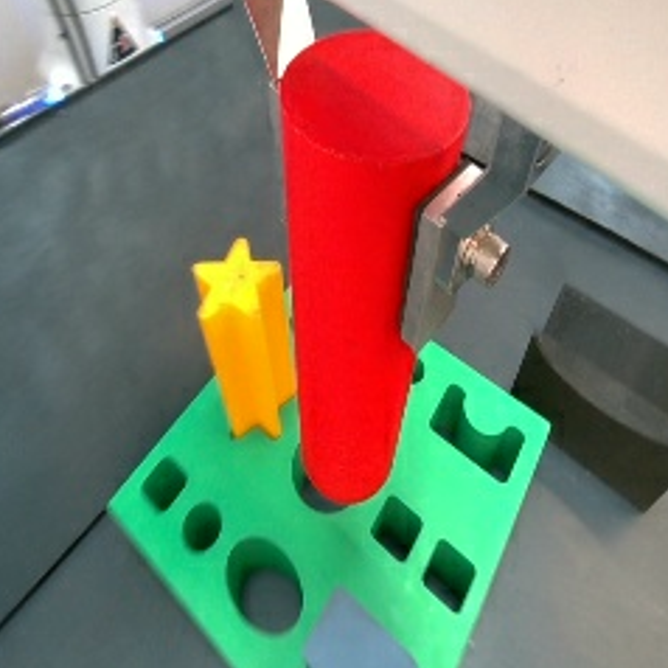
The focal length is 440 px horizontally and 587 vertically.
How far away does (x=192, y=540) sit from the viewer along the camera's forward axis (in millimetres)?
305

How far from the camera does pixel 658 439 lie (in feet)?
0.99

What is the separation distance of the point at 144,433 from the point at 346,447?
0.24 meters

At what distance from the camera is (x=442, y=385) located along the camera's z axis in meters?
0.34

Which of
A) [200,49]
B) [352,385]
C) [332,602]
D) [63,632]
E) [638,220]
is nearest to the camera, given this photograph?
[352,385]

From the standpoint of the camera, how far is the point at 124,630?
1.009 ft

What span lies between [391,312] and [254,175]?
1.035ft

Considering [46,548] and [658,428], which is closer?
[46,548]

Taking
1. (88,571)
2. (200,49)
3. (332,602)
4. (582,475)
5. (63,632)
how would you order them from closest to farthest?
1. (332,602)
2. (63,632)
3. (88,571)
4. (582,475)
5. (200,49)

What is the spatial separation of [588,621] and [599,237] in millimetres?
326

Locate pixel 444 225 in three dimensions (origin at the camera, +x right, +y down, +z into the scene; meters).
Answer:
(0.028, -0.020, 0.110)

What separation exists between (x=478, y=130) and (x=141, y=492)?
0.49 metres

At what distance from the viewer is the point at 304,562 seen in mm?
280

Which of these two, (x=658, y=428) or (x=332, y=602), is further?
(x=658, y=428)

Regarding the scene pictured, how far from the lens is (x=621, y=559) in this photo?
1.061 feet

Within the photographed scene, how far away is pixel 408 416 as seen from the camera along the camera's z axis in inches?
13.01

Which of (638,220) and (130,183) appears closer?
(130,183)

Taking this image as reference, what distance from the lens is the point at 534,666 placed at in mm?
291

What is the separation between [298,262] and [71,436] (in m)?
0.28

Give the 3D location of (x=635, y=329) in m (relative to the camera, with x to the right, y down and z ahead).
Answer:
(0.266, -0.003, 0.385)

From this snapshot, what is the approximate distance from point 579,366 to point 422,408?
17.4 cm

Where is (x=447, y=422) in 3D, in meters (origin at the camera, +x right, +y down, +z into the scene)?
(0.095, 0.056, 0.367)

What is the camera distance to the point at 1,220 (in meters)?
0.31
